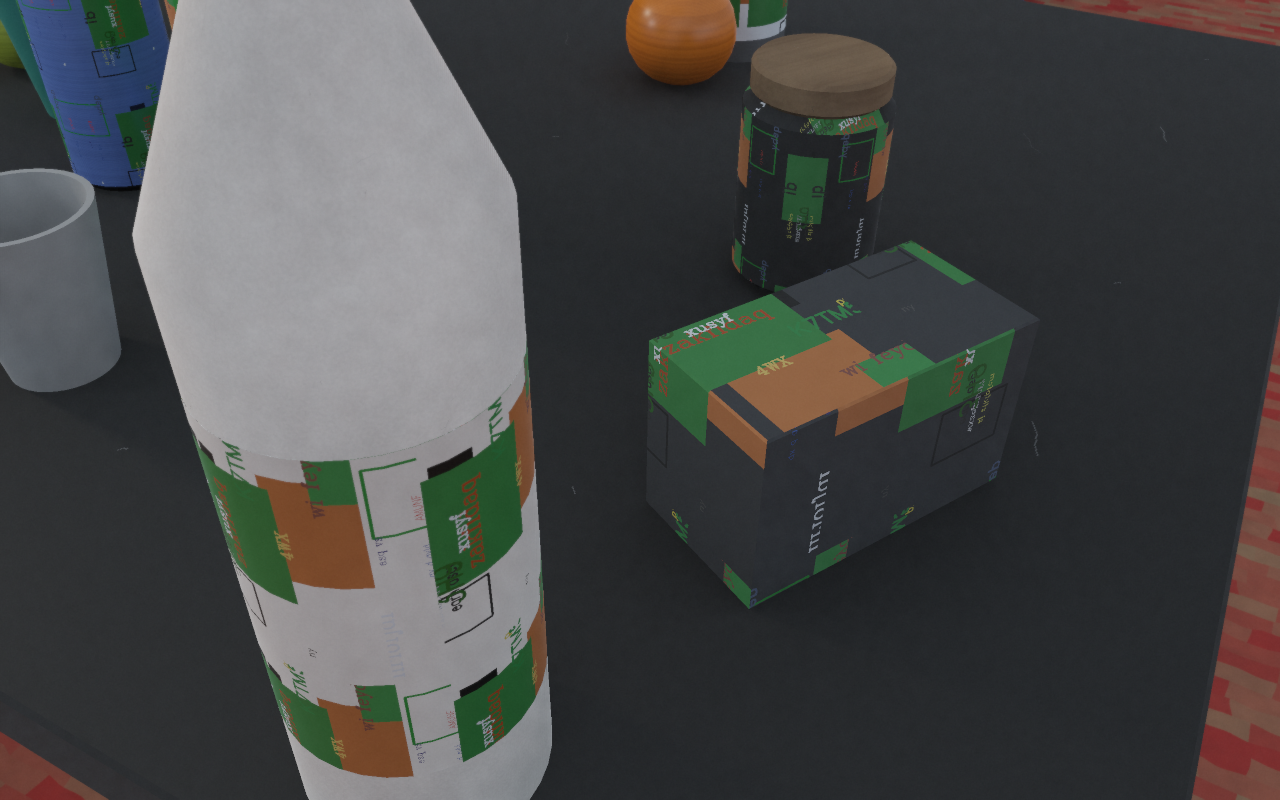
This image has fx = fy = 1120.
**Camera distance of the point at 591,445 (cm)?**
45.5 cm

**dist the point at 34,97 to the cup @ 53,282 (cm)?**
33.7 cm

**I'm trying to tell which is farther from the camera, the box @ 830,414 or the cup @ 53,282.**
the cup

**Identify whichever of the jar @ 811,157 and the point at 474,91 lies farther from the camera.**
the point at 474,91

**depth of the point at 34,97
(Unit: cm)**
71.0 cm

